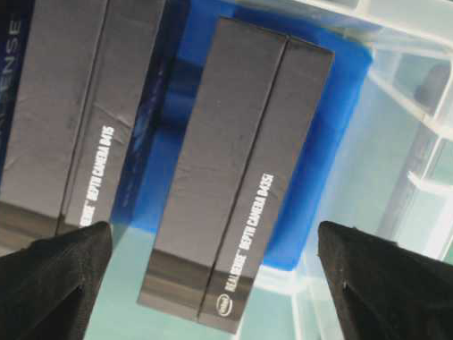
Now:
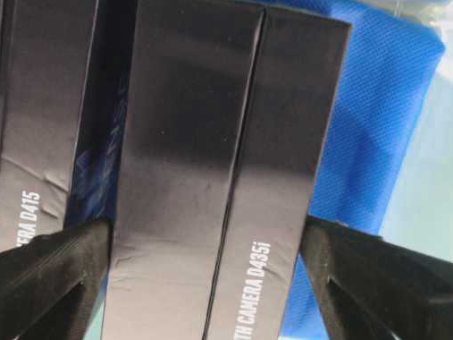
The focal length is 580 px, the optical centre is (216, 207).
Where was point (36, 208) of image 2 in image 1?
[110, 137]
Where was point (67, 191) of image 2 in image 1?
[131, 127]
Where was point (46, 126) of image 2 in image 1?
[122, 87]
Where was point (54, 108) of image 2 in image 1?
[128, 77]
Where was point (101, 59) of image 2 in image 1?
[156, 50]
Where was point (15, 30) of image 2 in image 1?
[110, 29]
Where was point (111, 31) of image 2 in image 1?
[162, 34]
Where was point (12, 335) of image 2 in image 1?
on the gripper
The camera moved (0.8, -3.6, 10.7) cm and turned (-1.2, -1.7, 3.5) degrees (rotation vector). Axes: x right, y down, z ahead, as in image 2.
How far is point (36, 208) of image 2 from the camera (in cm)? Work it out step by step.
Same point in image 1: (110, 137)
Lens distortion: small
With the camera's turn undone = (110, 137) rotated by (1.2, 1.7, -3.5) degrees = (123, 131)
Shift in x = 123 - 36 = 87 px
Pixels from centre = 123 - 216 = -93 px
Depth = (focal length · move right - pixels from centre · move ahead) / shift = (580 · 0.8 - (-93) · 10.7) / 87 = (464 - (-995.1)) / 87 = 1459.1 / 87 = 16.8 cm
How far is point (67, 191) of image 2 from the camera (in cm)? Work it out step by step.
Same point in image 1: (131, 127)
Lens distortion: small
With the camera's turn undone = (131, 127) rotated by (1.2, 1.7, -3.5) degrees = (143, 120)
Shift in x = 143 - 67 = 76 px
Pixels from centre = 143 - 216 = -73 px
Depth = (focal length · move right - pixels from centre · move ahead) / shift = (580 · 0.8 - (-73) · 10.7) / 76 = (464 - (-781.1)) / 76 = 1245.1 / 76 = 16.4 cm
